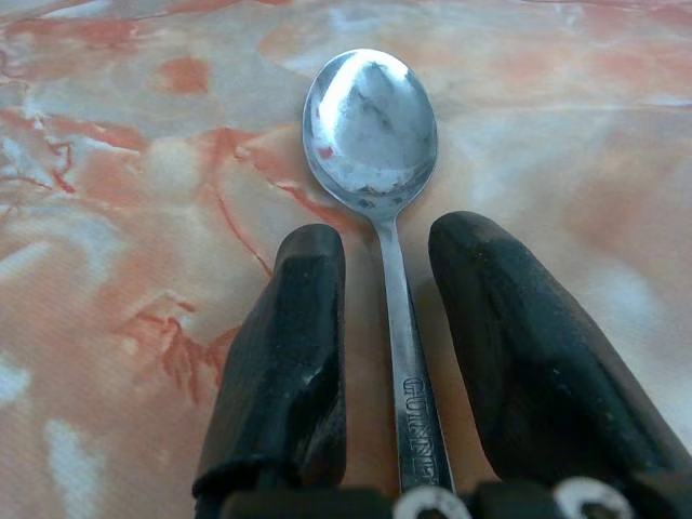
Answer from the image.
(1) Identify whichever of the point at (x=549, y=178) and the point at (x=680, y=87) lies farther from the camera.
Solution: the point at (x=680, y=87)
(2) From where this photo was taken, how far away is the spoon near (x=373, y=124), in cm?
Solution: 13.3 cm
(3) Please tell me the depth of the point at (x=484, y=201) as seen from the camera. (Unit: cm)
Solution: 12.2 cm
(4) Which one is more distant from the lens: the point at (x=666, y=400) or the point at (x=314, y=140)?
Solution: the point at (x=314, y=140)
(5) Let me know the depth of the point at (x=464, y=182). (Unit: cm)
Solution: 12.7 cm
